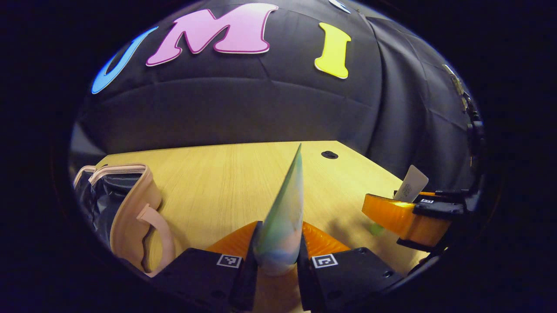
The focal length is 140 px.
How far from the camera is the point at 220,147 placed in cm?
40.4

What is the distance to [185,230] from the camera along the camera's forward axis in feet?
0.480

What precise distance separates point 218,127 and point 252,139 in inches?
4.57

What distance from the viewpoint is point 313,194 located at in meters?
0.252

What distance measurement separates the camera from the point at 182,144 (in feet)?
1.197

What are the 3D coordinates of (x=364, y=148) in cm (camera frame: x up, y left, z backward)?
(6.0, -41.5, -57.1)

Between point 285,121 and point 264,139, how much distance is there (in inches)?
3.67

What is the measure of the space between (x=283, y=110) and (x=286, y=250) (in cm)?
37.9

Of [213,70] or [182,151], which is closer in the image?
[213,70]

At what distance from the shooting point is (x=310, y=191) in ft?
0.859

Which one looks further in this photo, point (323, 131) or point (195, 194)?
point (323, 131)

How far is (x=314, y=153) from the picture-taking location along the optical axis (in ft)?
1.362

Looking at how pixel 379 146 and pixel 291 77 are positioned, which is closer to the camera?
pixel 291 77

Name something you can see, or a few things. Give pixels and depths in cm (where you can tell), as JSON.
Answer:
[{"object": "pale green-and-blue tube", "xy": [285, 204]}, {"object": "wooden table", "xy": [217, 183], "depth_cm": 26.2}, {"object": "open pink suitcase", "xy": [131, 212]}, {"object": "white tube", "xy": [411, 183]}]

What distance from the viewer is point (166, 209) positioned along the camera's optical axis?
169mm

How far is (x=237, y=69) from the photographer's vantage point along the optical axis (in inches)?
10.81

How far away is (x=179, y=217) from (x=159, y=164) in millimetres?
229

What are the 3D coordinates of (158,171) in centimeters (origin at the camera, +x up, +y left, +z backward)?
(-3.5, 30.3, -25.6)
